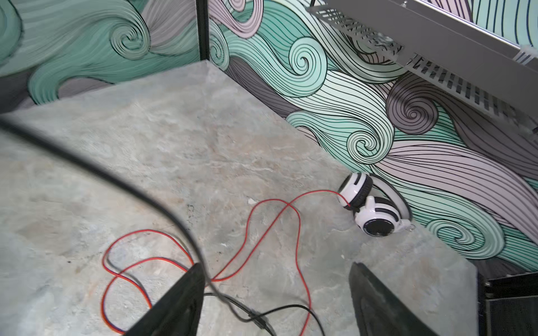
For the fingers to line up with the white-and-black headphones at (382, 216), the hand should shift 24.3 cm to the right.
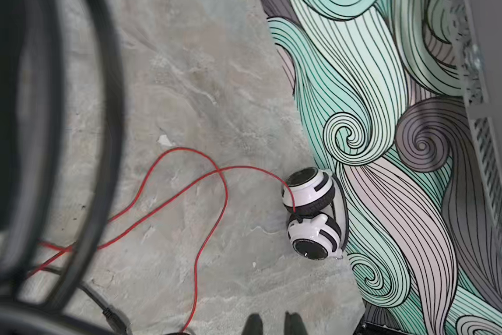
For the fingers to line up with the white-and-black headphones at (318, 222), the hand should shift 8.4 cm to the right.
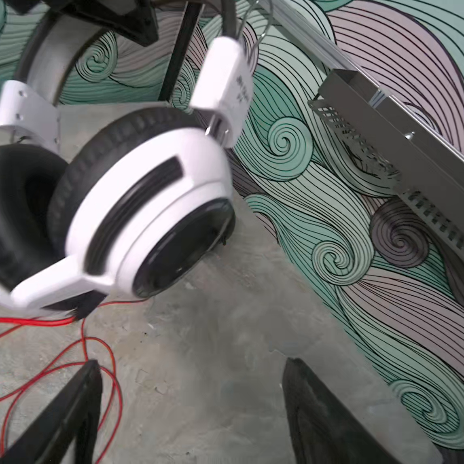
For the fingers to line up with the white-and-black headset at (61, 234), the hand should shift 5.4 cm to the left.
